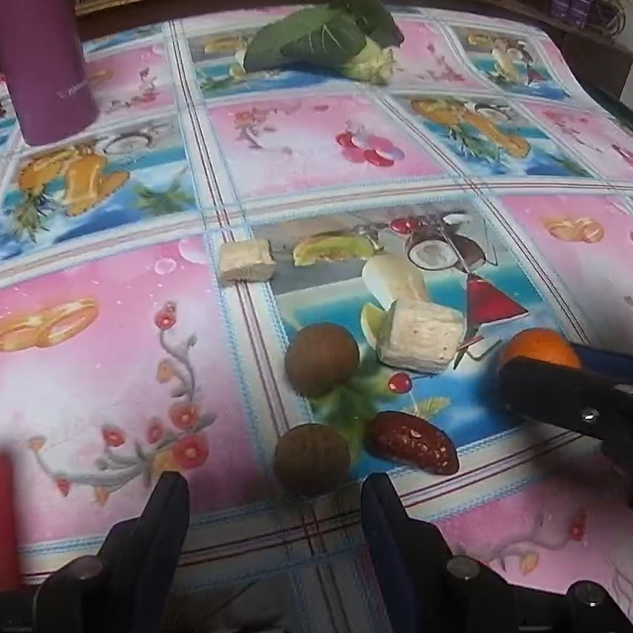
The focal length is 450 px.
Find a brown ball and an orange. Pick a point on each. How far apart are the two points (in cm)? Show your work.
Brown ball: at (321, 359), depth ≈ 14.5 cm
Orange: at (533, 343), depth ≈ 13.6 cm
Offset in the image plane ≈ 7.5 cm
Depth offset = 14.5 − 13.6 = 0.9 cm
Straight-line distance = √(offset in the image plane² + depth offset²) = √(7.5² + 0.9²) = 7.6 cm
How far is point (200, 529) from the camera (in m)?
0.133
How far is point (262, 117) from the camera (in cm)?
27.4
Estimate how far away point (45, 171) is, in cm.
24.9
